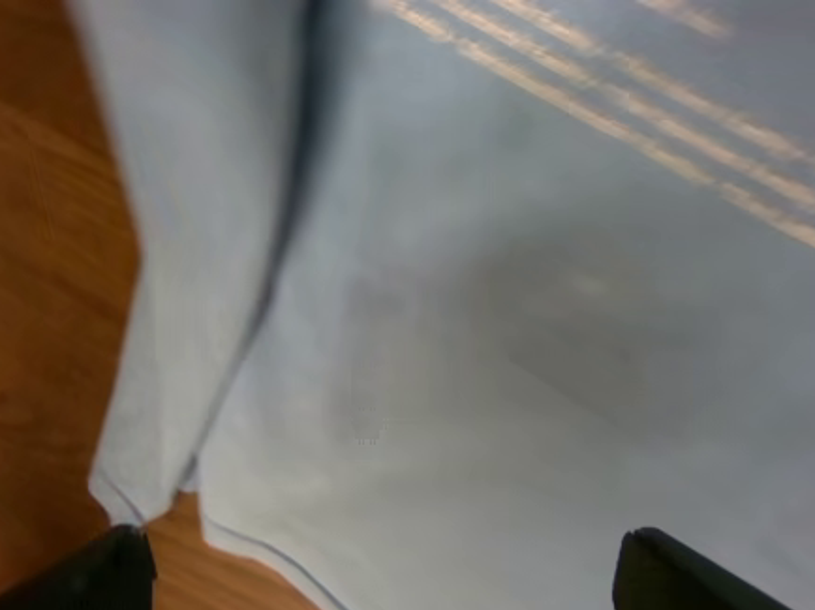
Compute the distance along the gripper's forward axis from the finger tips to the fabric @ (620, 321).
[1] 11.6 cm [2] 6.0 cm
[1]
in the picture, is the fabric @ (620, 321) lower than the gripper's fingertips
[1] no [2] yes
[1]
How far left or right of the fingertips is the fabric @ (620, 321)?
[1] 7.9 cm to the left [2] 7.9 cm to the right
[2]
